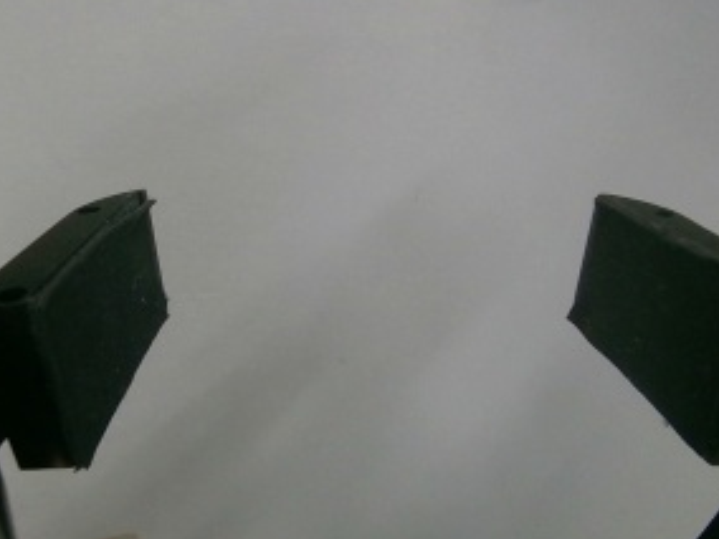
What distance is the surface at (241, 347) from the camera at?
A: 574 millimetres B: 1124 millimetres C: 293 millimetres D: 150 millimetres
D: 150 millimetres
Along the viewing direction, how far away is the surface at (408, 408)?
A: 104 millimetres B: 151 millimetres
B: 151 millimetres
Does the surface at (717, 221) fall at a range of less than 400 millimetres from the camera?
A: No B: Yes
B: Yes
Which of these two is further from the camera: the surface at (310, 158), the surface at (226, 487)?
A: the surface at (226, 487) B: the surface at (310, 158)
B: the surface at (310, 158)
What depth would a depth sensor at the camera report for the surface at (570, 525)?
A: 14 millimetres B: 31 millimetres C: 68 millimetres D: 147 millimetres
D: 147 millimetres
how far away is the surface at (558, 246) from the camera in this shot
A: 179 millimetres B: 100 millimetres
A: 179 millimetres
how far away is the surface at (310, 158) from the surface at (717, 221)
A: 77 millimetres B: 142 millimetres C: 42 millimetres
B: 142 millimetres
